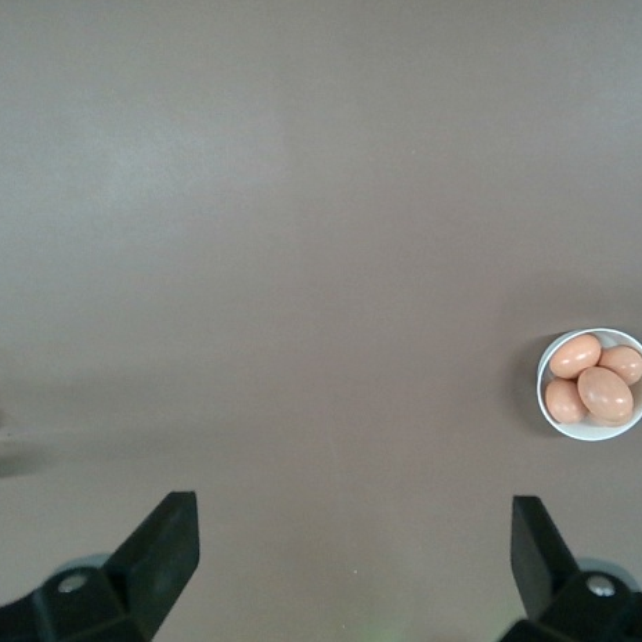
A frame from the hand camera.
[request] Which side of the frame should the brown egg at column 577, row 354 be slid toward to align with the gripper?
[reply] left
[request] Is the bowl at column 587, row 430 situated to the left of the gripper?
[reply] No
